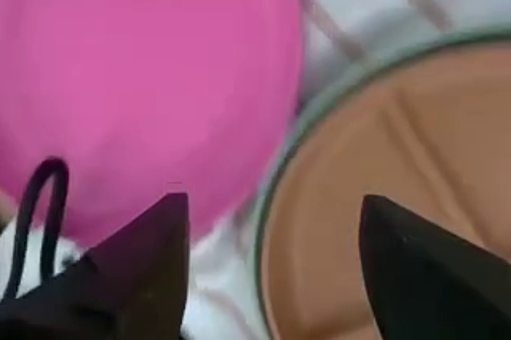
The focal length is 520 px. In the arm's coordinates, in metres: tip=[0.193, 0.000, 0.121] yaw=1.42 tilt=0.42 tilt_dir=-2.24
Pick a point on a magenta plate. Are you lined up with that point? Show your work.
Magenta plate: at (120, 31)
Where the gripper would land: (336, 142)
Error right in the picture ≈ -0.100 m
Error up in the picture ≈ 0.047 m
Picture right, in the arm's axes = (cos(yaw), sin(yaw)) = (cos(1.42), sin(1.42)) = (0.150, 0.989)
Picture up, in the arm's axes = (-sin(yaw), cos(yaw)) = (-0.989, 0.150)
Move = error right · picture right + error up · picture up = -0.100 · (0.150, 0.989) + 0.047 · (-0.989, 0.150) = (-0.061, -0.092) m
New position = tip + move = (0.193, 0.000) + (-0.061, -0.092) = (0.132, -0.092) m
Distance to move = √((-0.061)² + (-0.092)²) = 0.110 m
Lined up (within 0.02 m)? 0.110 ≥ 0.02, so no
